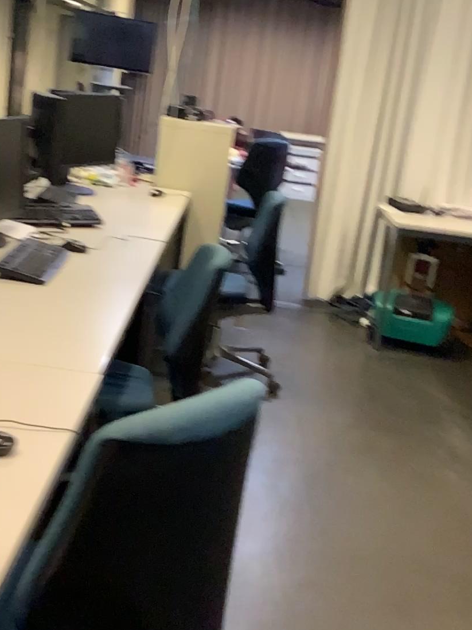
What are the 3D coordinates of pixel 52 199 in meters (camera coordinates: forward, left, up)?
(3.62, 0.74, 0.46)

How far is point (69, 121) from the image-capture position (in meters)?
4.46

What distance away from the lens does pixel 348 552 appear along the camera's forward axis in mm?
2931

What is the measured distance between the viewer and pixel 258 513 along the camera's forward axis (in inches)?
122

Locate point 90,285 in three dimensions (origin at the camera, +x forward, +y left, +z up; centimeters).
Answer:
(278, 44, 9)

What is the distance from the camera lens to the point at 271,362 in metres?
4.69

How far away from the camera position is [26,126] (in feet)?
11.9

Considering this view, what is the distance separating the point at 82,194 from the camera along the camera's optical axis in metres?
4.08

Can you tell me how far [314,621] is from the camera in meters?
2.53

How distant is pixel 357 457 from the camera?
3689mm

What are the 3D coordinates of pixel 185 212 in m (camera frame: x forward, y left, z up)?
(4.54, 0.25, 0.51)

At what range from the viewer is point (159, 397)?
303 cm
